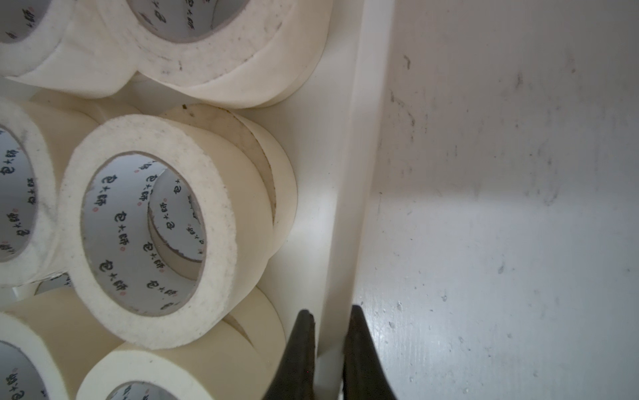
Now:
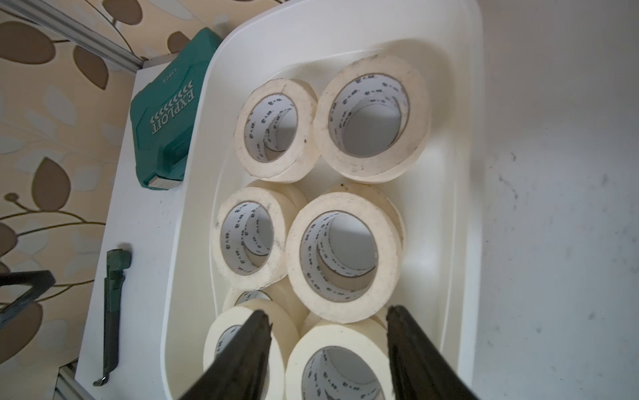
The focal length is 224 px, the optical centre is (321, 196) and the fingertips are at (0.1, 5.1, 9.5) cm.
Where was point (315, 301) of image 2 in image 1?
[109, 312]
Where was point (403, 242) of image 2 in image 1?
[277, 210]
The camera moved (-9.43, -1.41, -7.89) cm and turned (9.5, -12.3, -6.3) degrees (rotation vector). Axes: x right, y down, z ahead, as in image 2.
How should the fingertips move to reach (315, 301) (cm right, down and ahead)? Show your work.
In image 1: (109, 312)
Lens distortion: small
With the camera's turn undone = (109, 312) rotated by (-9.5, 12.3, 6.3) degrees = (161, 318)
Disparity in x = 161 − 315 = -154 px
Pixels from centre = 161 − 321 = -160 px
Depth = (focal length × move right − pixels from centre × move ahead) ÷ disparity = (224 × (-9.43) − (-160) × (-7.89)) ÷ (-154) = (-2112.32 − 1262.4) ÷ (-154) = -3374.72 ÷ (-154) = 21.9 cm
Right of the camera ≈ -0.6 cm
Down from the camera ≈ 9.6 cm
Offset = (right, down, depth) − fingertips = (-0.6, 9.6, 21.9) − (0.1, 5.1, 9.5) = (-0.7, 4.5, 12.4) cm
Between the fingers? no
